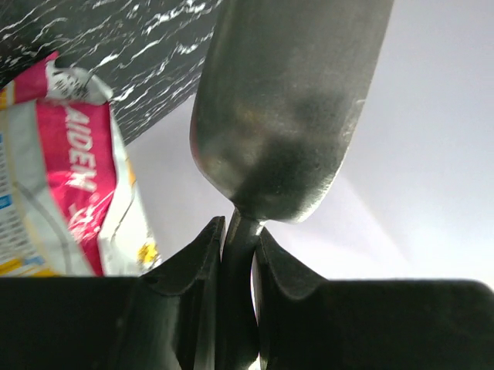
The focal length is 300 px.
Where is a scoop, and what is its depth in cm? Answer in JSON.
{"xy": [290, 63], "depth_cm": 8.3}
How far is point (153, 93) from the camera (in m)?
0.61
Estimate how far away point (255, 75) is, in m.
0.09
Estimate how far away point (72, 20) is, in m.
0.31
